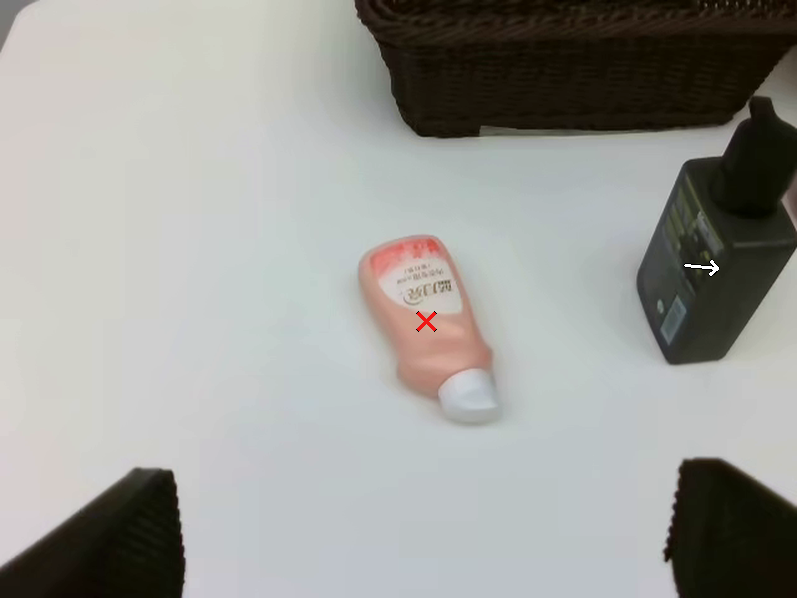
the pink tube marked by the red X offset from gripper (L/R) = 1.0 cm to the right.
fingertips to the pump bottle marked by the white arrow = 27.4 cm.
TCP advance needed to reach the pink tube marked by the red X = 26.2 cm.
